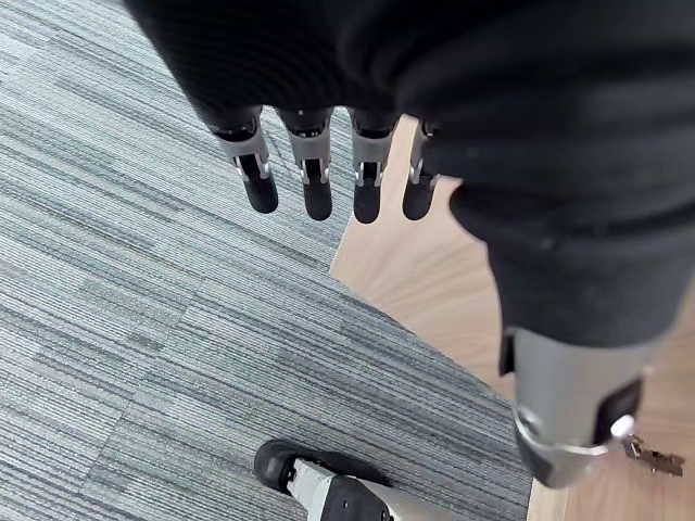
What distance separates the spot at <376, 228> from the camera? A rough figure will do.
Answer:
The depth is 12 in.
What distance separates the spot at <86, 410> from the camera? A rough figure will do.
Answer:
About 17 in.
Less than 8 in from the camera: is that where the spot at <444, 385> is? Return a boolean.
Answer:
False
